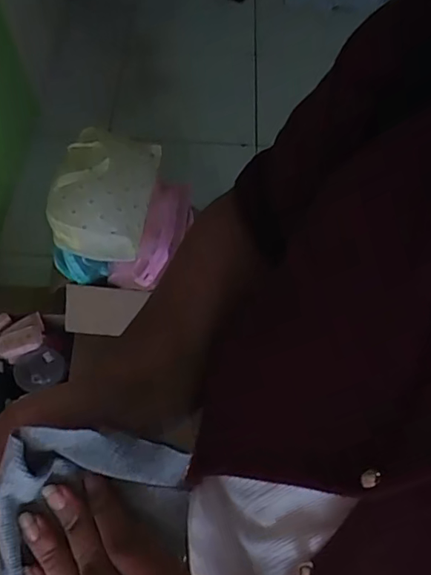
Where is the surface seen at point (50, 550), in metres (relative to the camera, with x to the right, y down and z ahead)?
(-0.086, 0.136, 0.263)

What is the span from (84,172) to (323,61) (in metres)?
1.210

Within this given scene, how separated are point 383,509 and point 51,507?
172 millimetres

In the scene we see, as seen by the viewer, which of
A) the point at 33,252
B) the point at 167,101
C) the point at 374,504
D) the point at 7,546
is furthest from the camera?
the point at 167,101

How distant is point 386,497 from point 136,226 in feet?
2.169

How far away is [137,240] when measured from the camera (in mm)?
808

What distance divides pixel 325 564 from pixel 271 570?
3.8cm

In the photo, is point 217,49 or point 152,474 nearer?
point 152,474

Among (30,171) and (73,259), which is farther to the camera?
(30,171)

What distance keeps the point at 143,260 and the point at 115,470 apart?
23.43 inches

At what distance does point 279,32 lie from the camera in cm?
174.3

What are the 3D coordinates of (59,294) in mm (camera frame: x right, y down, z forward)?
(-302, 14, 1003)

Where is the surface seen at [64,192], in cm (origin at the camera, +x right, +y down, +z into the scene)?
(-23.1, -14.5, 79.4)

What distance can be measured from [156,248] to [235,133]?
3.125ft

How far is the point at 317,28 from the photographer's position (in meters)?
1.774

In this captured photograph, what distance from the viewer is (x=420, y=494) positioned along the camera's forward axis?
0.191 m

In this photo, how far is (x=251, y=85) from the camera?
5.579 feet

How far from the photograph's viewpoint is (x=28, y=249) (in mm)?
1170

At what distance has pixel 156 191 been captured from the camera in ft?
2.853

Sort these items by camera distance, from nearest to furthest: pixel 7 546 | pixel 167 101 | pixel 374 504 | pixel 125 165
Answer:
pixel 374 504 → pixel 7 546 → pixel 125 165 → pixel 167 101

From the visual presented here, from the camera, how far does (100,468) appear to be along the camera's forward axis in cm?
27.7

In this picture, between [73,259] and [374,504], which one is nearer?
[374,504]

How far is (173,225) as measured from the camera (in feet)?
2.903
